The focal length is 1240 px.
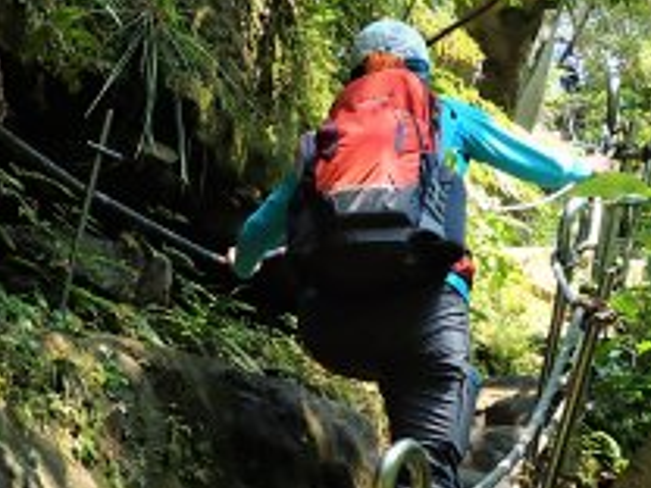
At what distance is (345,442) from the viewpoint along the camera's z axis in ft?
15.6

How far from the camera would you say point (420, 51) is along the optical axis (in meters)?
4.31

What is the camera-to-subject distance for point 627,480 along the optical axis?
2.80 m

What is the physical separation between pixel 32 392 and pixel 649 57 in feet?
58.8

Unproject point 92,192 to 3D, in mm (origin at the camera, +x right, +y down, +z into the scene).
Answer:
(-818, -180, 4369)

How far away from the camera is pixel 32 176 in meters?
5.12

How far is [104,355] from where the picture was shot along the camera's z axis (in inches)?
153

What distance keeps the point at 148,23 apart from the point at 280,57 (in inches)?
60.1

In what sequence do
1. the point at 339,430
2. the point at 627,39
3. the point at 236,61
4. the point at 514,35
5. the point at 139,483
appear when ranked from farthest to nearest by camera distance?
the point at 627,39 → the point at 514,35 → the point at 236,61 → the point at 339,430 → the point at 139,483

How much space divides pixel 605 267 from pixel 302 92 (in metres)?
2.89

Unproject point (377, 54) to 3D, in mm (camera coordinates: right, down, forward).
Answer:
(175, -640, 4232)

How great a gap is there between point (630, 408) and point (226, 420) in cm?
246

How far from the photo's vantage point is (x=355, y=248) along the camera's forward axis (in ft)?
12.2

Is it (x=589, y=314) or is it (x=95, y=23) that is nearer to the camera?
(x=589, y=314)

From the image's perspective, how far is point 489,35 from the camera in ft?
52.2

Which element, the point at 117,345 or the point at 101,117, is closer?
the point at 117,345

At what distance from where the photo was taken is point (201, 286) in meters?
6.05

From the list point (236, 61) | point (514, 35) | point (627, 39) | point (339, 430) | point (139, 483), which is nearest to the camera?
point (139, 483)

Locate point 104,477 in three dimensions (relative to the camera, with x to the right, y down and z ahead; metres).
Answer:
(-0.63, 0.67, 3.55)

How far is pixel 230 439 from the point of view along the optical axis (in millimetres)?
4196

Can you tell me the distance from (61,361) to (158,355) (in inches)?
21.2

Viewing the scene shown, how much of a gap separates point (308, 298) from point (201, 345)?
152 centimetres
